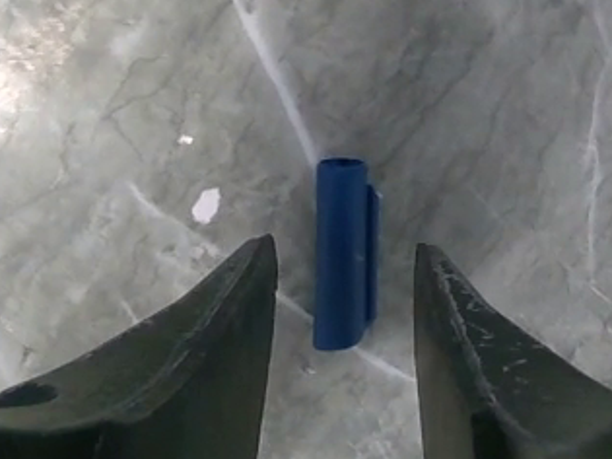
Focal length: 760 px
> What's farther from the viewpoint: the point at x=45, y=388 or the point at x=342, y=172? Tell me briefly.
The point at x=342, y=172 is the more distant one.
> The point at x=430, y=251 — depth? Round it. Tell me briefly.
The point at x=430, y=251 sits about 15 cm away.
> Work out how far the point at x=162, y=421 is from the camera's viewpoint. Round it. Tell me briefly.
I'd say 7 cm.
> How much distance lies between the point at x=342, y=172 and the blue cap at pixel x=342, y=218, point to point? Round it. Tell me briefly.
Roughly 1 cm in a straight line.
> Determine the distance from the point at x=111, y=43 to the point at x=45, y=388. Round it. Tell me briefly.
It comes to 10 cm.
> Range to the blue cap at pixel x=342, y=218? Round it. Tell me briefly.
The depth is 16 cm.
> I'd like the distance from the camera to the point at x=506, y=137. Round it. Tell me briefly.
Close to 17 cm.
